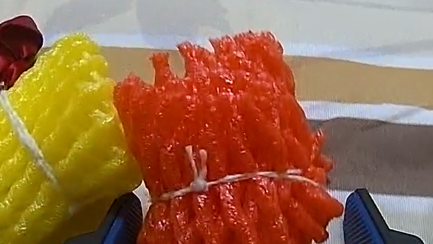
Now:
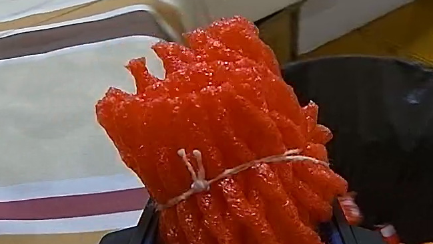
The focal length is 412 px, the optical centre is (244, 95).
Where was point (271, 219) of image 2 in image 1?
moved
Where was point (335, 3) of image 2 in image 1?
out of view
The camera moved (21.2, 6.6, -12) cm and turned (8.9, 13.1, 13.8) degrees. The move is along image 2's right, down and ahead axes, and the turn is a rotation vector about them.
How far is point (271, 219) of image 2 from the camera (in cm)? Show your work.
Match in image 1: it moved, so can't triangulate
Depth by eye ≈ 8.5 cm
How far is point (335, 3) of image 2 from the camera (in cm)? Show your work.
Match in image 1: out of view, so can't triangulate
Depth by eye ≈ 123.3 cm
